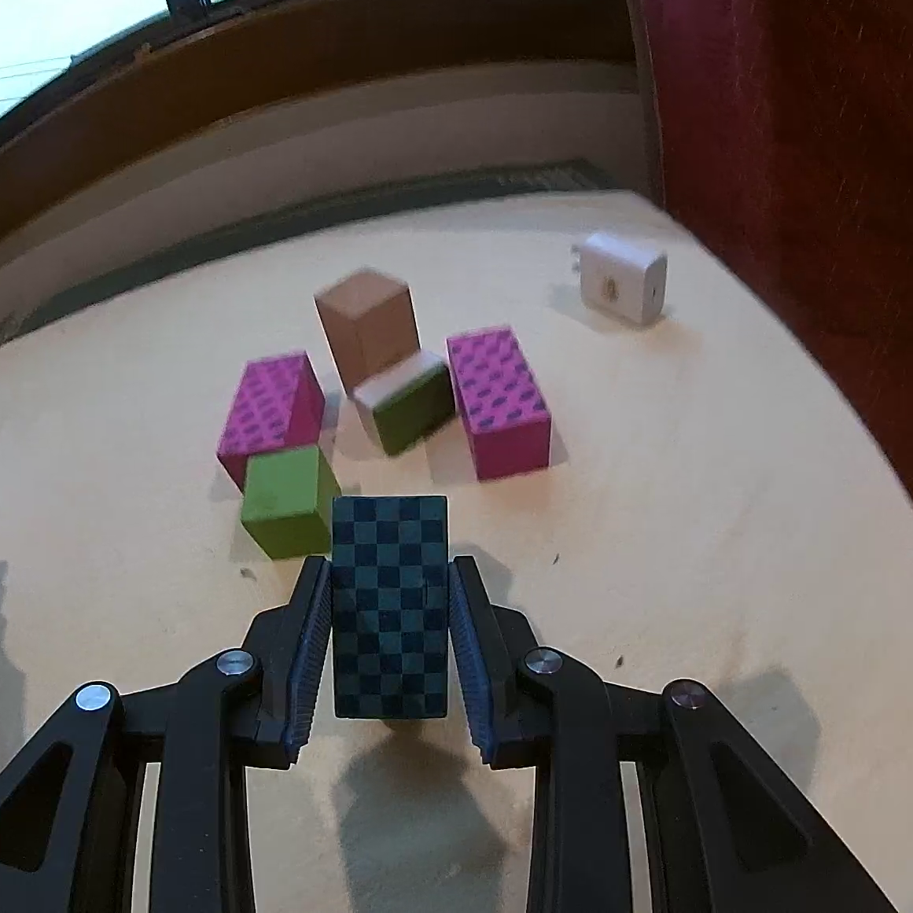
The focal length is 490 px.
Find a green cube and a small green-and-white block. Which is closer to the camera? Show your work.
Green cube: at (287, 501), depth ≈ 16.3 cm
Small green-and-white block: at (407, 410), depth ≈ 19.7 cm
Comparison: 16.3 < 19.7
Closer to the camera: green cube
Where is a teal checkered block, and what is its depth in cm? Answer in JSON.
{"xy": [389, 599], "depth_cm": 11.4}
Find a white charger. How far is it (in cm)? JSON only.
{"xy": [624, 277], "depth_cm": 21.9}
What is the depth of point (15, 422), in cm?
31.2
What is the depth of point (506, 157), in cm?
45.0
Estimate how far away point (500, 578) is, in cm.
15.8
